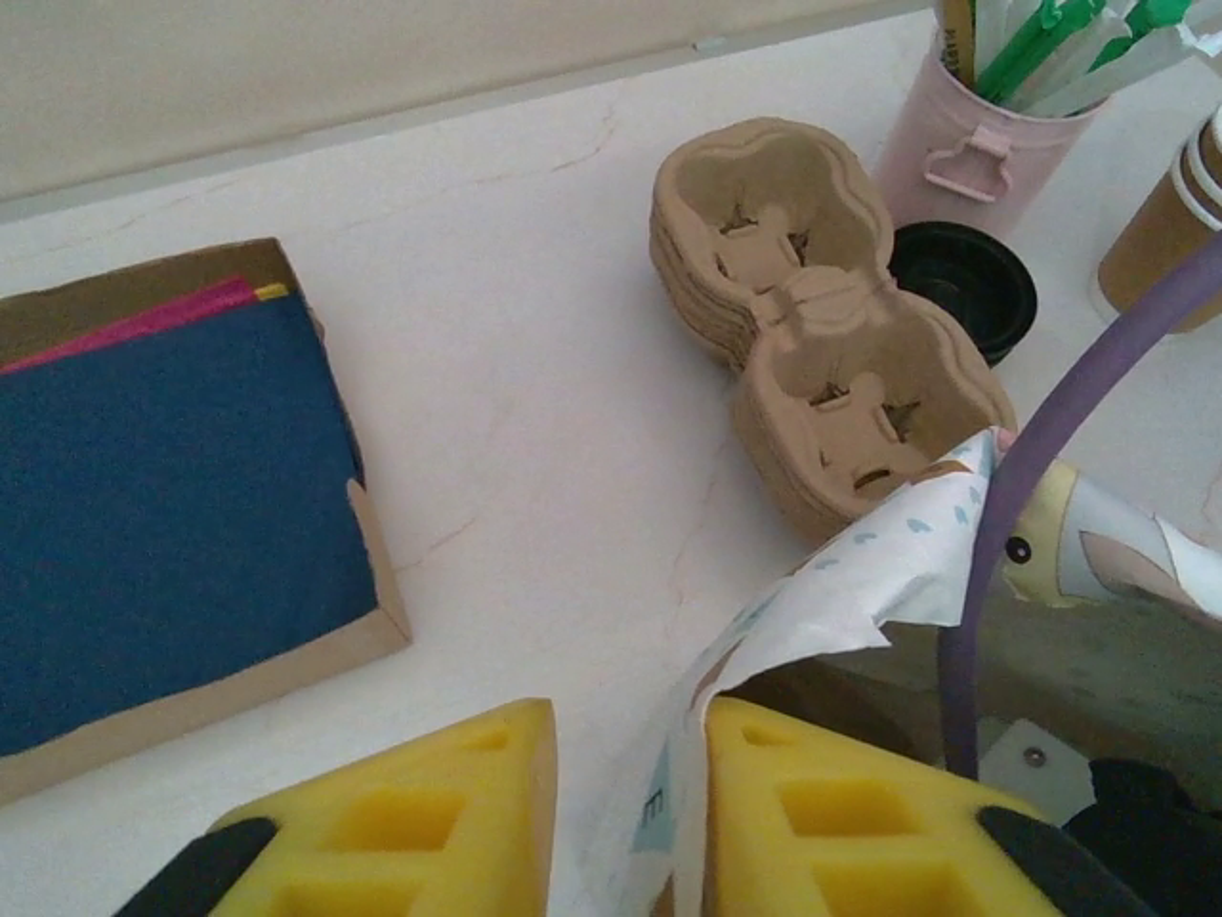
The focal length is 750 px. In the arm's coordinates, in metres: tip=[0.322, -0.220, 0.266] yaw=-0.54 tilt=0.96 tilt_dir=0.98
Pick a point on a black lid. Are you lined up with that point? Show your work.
Black lid: at (944, 262)
Spot straight below the gripper: (578, 831)
Offset right in the picture ≈ 0.199 m
Offset up in the picture ≈ 0.285 m
Picture right, in the arm's axes = (cos(yaw), sin(yaw)) = (cos(-0.54), sin(-0.54)) = (0.858, -0.514)
Picture up, in the arm's axes = (-sin(yaw), cos(yaw)) = (0.514, 0.858)
Move = offset right × picture right + offset up × picture up = 0.199 × (0.858, -0.514) + 0.285 × (0.514, 0.858) = (0.317, 0.142) m
New position = tip + move = (0.322, -0.220) + (0.317, 0.142) = (0.639, -0.078) m
Length of the move = √(0.317² + 0.142²) = 0.347 m
Lined up (within 0.02 m)? 0.347 ≥ 0.02, so no
